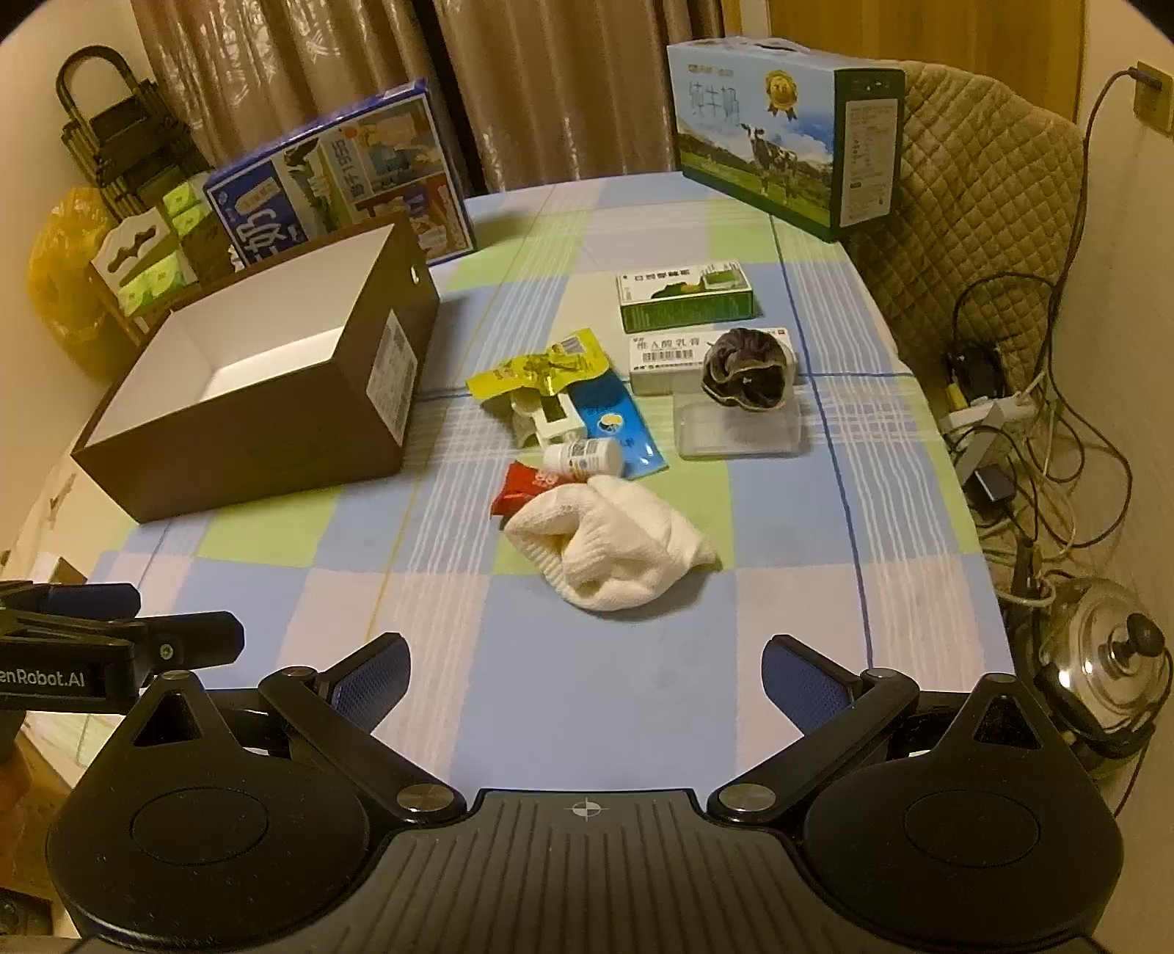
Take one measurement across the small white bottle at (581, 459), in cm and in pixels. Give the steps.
True size ≈ 5.2 cm
Opposite edges: (543, 465), (621, 454)
Apparent size = √((621 − 543)² + (465 − 454)²) = 79 px
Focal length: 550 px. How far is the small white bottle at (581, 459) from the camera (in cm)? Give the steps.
Depth = focal length × true size ÷ apparent size = 550 × 5.2 ÷ 79 = 36.2 cm
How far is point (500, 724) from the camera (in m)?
0.282
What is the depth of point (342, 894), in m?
0.039
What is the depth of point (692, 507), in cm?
35.0
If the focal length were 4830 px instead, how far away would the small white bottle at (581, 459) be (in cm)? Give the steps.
Depth = focal length × true size ÷ apparent size = 4830 × 5.2 ÷ 79 = 317.9 cm
